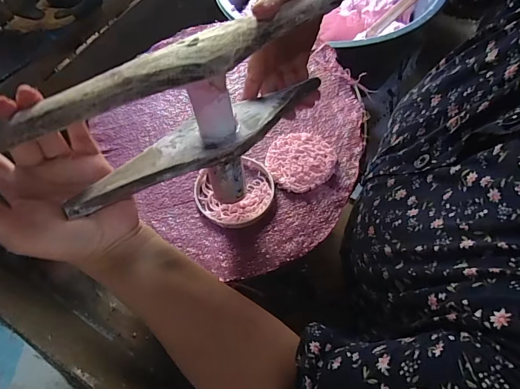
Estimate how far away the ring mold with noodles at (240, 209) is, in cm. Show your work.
Opposite edges: (193, 192), (274, 192)
Physical size ≈ 9.2 cm
Apparent size = 274 - 193 = 81 px
Focal length ≈ 360 px
Distance from the camera = focal length · physical size / apparent size = 360 · 9.2 / 81 = 40.9 cm
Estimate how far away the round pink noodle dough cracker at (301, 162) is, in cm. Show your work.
Opposite edges: (264, 162), (336, 162)
Physical size ≈ 8.3 cm
Apparent size = 336 - 264 = 72 px
Distance from the camera = focal length · physical size / apparent size = 360 · 8.3 / 72 = 41.5 cm
